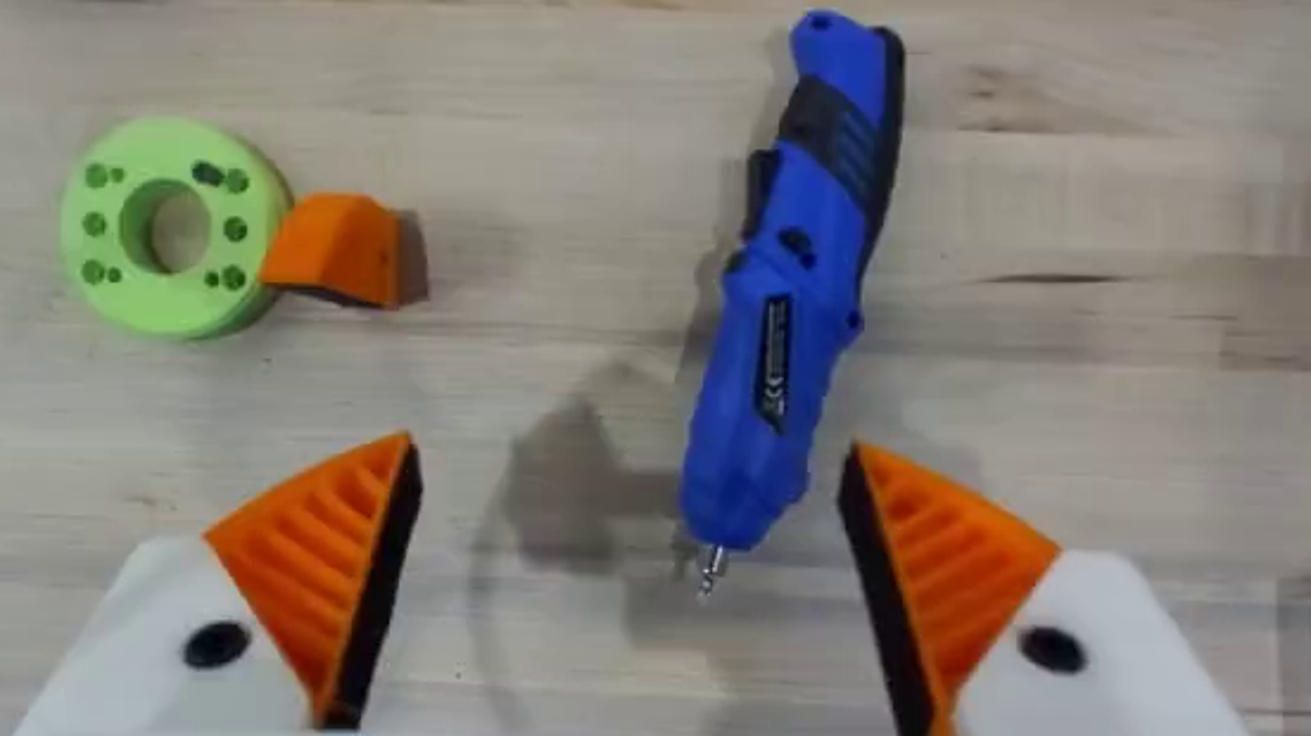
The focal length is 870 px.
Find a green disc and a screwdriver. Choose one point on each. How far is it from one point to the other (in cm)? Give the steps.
Green disc: pixel (174, 224), depth: about 36.3 cm
Screwdriver: pixel (794, 302), depth: about 31.4 cm
Gap in the image plane: about 25.2 cm
Depth gap = 36.3 - 31.4 = 4.9 cm
Distance = sqrt(gap in the image plane^2 + depth gap^2) = sqrt(25.2^2 + 4.9^2) = 25.7 cm
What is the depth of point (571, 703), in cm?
36.5
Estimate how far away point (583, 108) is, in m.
0.357
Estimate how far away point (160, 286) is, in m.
0.346
